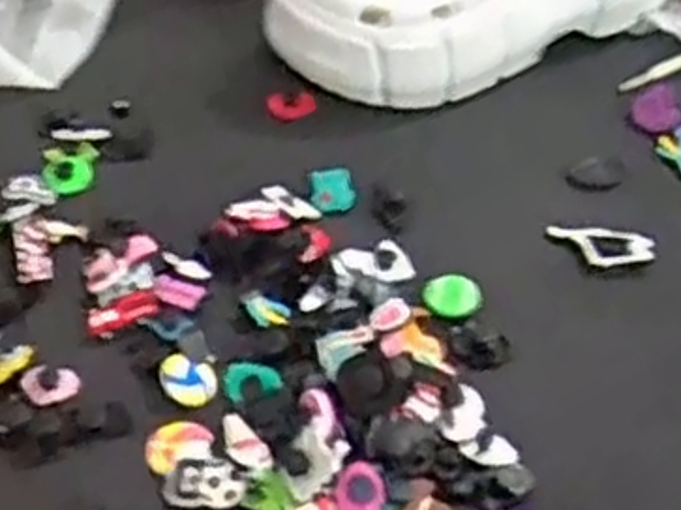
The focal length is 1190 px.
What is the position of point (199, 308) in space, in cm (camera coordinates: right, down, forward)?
(-6.6, 2.5, 55.4)

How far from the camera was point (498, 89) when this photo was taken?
69.4 cm

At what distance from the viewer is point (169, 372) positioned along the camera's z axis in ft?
1.700

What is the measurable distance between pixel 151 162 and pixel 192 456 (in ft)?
0.683

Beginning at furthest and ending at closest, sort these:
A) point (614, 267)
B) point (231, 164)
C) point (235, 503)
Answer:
point (231, 164) > point (614, 267) > point (235, 503)

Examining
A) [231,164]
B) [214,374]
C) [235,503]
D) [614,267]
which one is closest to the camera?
[235,503]

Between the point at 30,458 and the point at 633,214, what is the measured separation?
31.5 cm

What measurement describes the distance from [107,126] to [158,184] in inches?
2.18

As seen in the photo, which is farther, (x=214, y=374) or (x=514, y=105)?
(x=514, y=105)

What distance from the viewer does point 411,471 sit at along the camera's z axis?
48.0 centimetres

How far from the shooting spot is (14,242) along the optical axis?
22.79 inches

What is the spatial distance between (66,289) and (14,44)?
0.197m

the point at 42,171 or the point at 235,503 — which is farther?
the point at 42,171

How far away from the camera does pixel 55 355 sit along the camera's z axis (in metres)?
0.537

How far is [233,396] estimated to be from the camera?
0.513m

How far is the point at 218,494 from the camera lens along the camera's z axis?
475mm

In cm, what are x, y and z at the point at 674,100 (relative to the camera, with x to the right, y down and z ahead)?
(18.2, -8.4, 66.7)

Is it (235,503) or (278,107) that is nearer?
(235,503)

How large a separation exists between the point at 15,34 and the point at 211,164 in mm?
154

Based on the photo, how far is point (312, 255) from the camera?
0.570 meters

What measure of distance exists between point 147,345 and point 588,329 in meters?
0.207

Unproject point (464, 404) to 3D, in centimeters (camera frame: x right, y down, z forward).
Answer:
(5.2, 6.3, 50.6)

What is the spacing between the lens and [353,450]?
486mm
